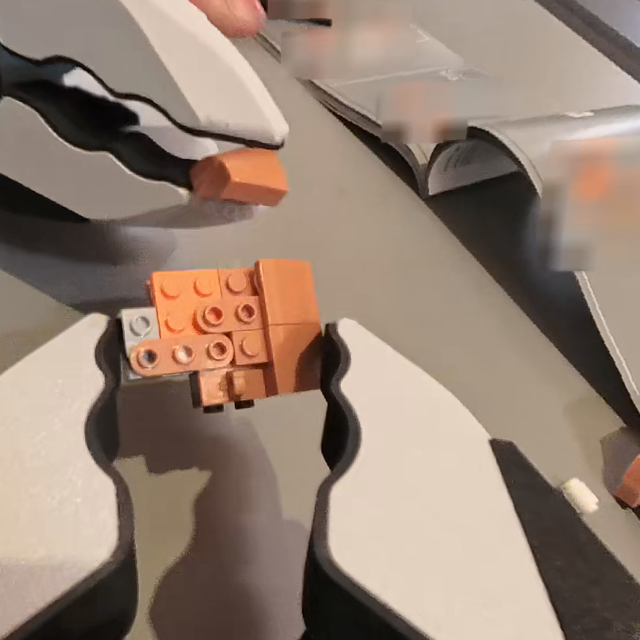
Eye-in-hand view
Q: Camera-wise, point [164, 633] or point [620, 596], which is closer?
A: Point [620, 596] sits closer.
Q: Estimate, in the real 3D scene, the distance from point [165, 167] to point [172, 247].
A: Just about 9.1 centimetres.
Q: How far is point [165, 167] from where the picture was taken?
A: Close to 15.5 centimetres.
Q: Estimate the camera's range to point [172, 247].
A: Estimated at 24.3 centimetres.
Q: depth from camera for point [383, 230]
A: That's 29.0 centimetres.
